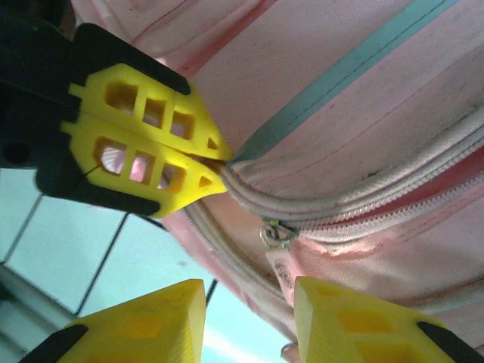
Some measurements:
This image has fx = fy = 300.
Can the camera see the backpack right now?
Yes.

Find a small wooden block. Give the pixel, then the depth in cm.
Can't see any small wooden block.

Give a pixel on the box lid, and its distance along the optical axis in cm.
No box lid in this image.

